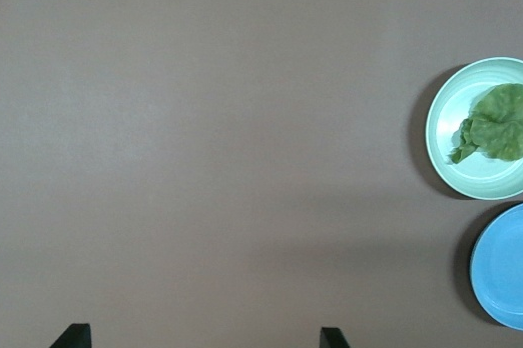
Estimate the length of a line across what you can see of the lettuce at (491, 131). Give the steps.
Real size ≈ 9.4 cm
Opposite edges: (490, 91), (493, 157)
Size in the image = √((493 − 490)² + (157 − 91)²) = 66 px
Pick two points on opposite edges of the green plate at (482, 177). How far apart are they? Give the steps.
Real size ≈ 19.7 cm
Opposite edges: (486, 59), (486, 199)
Size in the image = 199 − 59 = 140 px
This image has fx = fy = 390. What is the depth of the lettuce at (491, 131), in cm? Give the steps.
Distance from the camera = focal length × real size ÷ size in the image = 390 × 9.4 ÷ 66 = 55.5 cm
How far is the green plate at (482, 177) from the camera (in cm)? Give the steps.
Distance from the camera = focal length × real size ÷ size in the image = 390 × 19.7 ÷ 140 = 54.9 cm
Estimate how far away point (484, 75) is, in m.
0.544
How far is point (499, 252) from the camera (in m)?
0.577
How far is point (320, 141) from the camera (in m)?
0.563
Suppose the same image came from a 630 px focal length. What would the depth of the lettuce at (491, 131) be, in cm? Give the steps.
Distance from the camera = focal length × real size ÷ size in the image = 630 × 9.4 ÷ 66 = 89.7 cm
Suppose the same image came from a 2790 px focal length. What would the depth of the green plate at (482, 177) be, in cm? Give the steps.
Distance from the camera = focal length × real size ÷ size in the image = 2790 × 19.7 ÷ 140 = 392.6 cm
